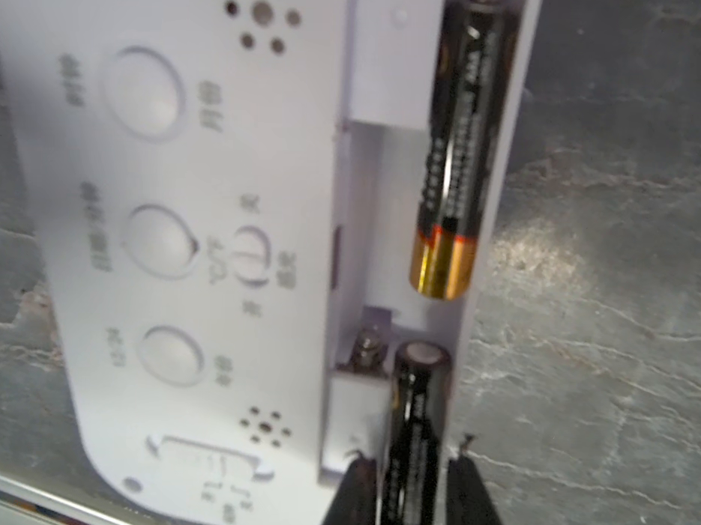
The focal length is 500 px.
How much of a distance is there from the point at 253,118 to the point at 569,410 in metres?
0.12

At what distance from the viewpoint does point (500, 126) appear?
0.07 metres

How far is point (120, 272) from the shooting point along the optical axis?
8.9cm

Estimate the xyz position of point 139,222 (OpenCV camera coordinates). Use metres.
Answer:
(-0.032, -0.006, 0.083)

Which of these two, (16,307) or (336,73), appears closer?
(336,73)

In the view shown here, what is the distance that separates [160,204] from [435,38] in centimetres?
4.7

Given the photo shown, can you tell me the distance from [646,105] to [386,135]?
0.202ft

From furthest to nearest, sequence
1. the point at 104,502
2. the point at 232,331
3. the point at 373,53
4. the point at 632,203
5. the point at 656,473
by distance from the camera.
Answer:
the point at 104,502 → the point at 656,473 → the point at 632,203 → the point at 232,331 → the point at 373,53

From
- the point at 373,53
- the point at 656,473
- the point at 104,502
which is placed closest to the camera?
the point at 373,53

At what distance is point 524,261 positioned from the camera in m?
0.12

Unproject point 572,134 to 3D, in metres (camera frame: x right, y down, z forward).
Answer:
(0.050, -0.027, 0.105)

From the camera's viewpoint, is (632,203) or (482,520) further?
(632,203)

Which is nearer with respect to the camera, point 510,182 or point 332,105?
point 332,105

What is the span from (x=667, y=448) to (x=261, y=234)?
13.4cm

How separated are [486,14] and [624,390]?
114 millimetres

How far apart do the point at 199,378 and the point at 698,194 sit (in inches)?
4.34

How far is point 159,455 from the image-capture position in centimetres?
11.0

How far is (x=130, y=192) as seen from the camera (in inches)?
3.17

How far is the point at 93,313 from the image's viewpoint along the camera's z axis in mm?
95

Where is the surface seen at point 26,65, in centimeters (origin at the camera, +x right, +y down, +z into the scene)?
(-4.6, -2.7, 7.6)

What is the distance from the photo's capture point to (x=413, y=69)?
6.3 cm

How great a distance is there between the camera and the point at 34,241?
15.8 centimetres

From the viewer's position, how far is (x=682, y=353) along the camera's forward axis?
0.412ft
